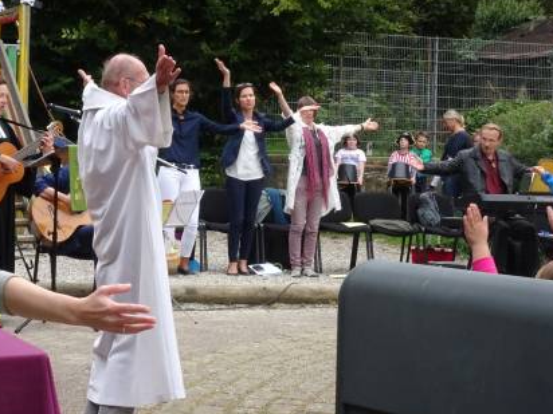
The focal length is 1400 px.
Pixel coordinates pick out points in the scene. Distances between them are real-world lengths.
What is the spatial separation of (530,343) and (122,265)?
11.7 ft

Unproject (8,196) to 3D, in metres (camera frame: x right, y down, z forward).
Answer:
(-2.05, -0.08, 10.62)

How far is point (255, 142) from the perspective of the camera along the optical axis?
14.2m

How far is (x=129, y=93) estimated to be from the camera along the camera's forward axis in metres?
6.88

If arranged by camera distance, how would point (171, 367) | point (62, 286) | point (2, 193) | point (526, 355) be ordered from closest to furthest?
1. point (526, 355)
2. point (171, 367)
3. point (2, 193)
4. point (62, 286)

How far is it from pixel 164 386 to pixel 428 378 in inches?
124

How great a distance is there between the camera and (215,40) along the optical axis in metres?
26.0

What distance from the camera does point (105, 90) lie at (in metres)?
6.87

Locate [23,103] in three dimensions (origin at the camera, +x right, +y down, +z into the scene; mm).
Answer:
(-3423, -1399, 18764)

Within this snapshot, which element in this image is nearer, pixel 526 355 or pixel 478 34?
pixel 526 355

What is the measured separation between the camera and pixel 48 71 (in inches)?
1004

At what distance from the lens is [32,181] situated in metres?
10.9

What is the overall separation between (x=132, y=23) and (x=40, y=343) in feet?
51.4

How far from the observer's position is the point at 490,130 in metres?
12.8

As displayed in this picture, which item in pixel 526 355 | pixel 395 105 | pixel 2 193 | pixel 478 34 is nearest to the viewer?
pixel 526 355

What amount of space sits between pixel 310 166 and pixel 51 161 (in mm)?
4177

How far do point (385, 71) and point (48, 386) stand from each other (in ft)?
62.9

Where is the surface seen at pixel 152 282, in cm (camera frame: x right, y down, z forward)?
(-60, 36, 670)

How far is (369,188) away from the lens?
22.5 meters

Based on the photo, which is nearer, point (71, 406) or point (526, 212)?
point (71, 406)

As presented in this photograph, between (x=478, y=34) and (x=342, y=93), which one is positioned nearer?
(x=342, y=93)

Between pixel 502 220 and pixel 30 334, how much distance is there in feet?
12.1

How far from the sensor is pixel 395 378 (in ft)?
12.3
